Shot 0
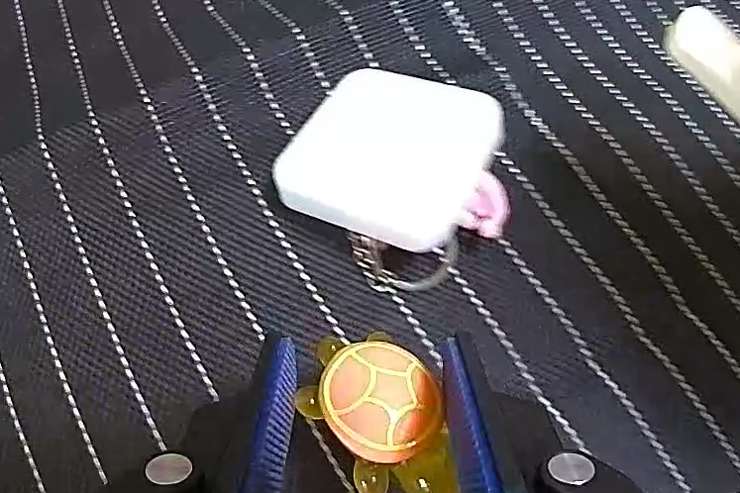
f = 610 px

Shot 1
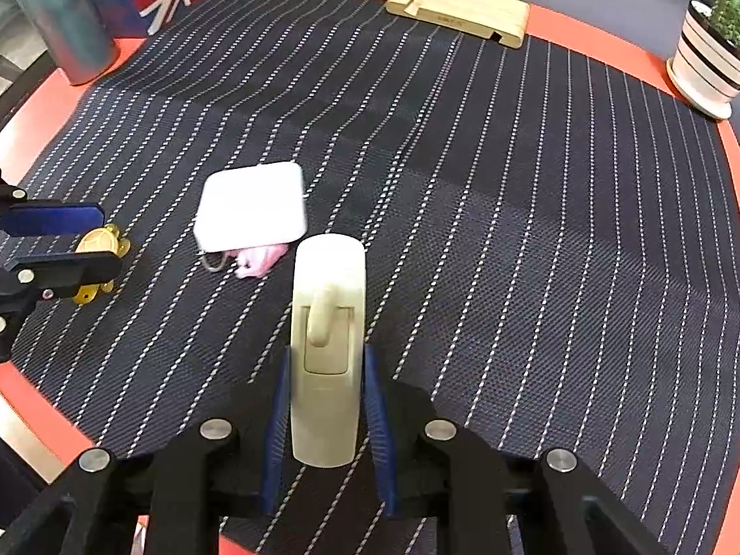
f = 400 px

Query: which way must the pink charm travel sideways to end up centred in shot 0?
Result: left
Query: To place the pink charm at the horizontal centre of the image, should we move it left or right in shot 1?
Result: right
